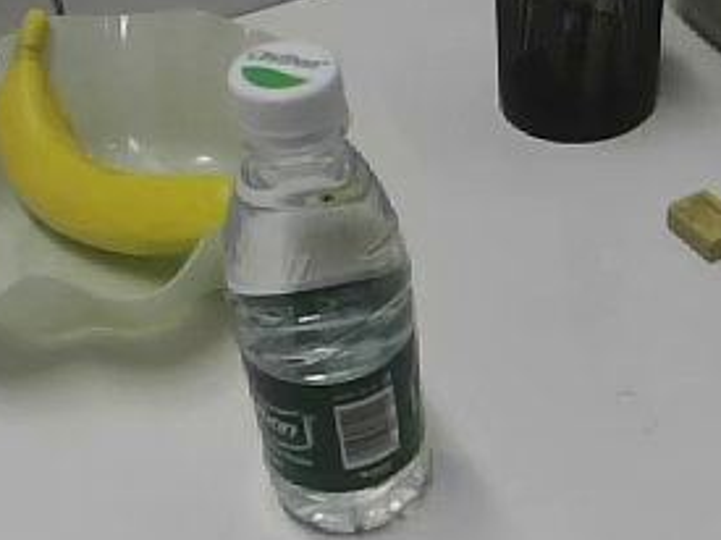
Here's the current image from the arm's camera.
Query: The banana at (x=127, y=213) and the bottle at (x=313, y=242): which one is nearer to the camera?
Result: The bottle.
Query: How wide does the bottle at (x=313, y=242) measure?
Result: Around 5.5 centimetres.
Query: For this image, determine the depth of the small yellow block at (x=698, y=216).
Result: Around 54.9 centimetres.
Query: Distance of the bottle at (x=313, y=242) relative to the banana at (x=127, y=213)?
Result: Around 19.3 centimetres.
